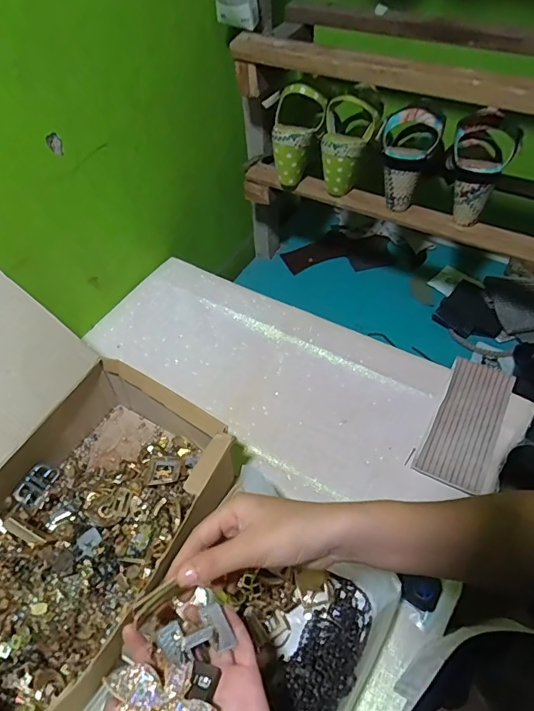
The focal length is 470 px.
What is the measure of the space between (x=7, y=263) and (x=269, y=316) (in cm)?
35.6

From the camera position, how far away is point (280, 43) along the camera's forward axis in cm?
63.1

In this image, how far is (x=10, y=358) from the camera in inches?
20.05

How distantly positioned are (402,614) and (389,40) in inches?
30.02

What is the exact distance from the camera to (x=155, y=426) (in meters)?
0.623

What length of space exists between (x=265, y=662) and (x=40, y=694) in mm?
210

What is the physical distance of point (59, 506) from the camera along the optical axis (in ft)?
1.789

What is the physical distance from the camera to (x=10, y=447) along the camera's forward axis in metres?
0.501

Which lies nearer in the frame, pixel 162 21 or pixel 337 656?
pixel 337 656

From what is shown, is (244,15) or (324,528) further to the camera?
(244,15)

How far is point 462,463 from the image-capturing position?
575 mm

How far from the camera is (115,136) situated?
0.632 metres

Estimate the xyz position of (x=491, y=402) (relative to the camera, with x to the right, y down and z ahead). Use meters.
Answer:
(0.291, 0.061, 0.609)

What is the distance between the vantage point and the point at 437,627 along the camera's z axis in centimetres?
47.7

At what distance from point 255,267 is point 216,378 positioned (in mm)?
367

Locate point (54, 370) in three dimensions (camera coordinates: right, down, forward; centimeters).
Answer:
(-24.1, 1.6, 53.1)

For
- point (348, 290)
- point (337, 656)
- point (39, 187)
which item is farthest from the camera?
point (348, 290)

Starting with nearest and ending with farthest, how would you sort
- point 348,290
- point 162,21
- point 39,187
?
point 39,187, point 162,21, point 348,290

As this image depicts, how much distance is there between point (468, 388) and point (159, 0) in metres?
0.665

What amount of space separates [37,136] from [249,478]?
453mm

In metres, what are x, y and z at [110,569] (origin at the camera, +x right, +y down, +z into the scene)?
(-0.162, 0.222, 0.488)

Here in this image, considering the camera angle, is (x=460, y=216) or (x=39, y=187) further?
(x=460, y=216)

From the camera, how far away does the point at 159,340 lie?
715 millimetres
